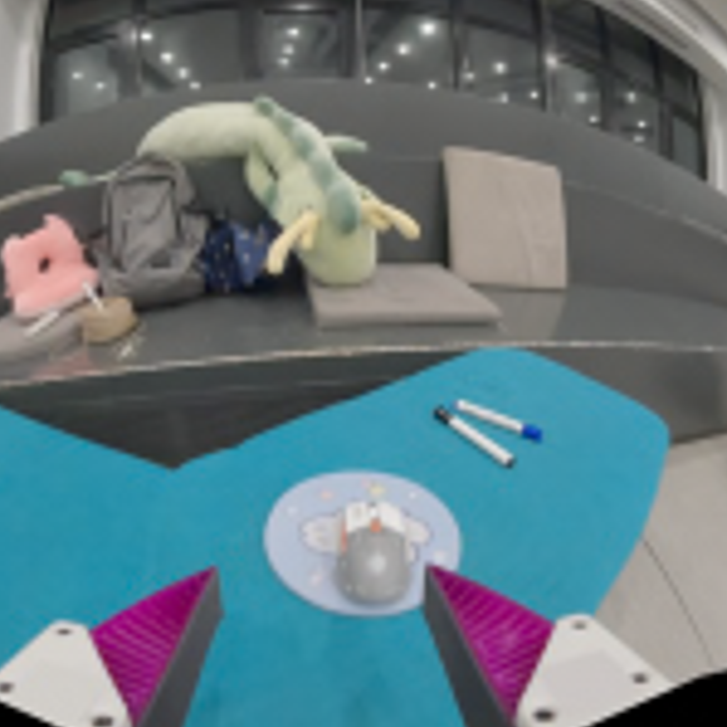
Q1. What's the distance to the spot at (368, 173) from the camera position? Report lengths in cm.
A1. Approximately 124.8 cm

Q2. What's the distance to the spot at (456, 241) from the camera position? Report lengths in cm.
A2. Approximately 130.0 cm

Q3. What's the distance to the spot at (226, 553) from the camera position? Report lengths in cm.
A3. Approximately 37.7 cm

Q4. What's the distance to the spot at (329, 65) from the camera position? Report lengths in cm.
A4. Approximately 224.7 cm

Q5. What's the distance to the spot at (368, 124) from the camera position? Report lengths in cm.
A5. Approximately 164.8 cm

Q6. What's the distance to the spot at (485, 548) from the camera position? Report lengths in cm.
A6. Approximately 40.0 cm

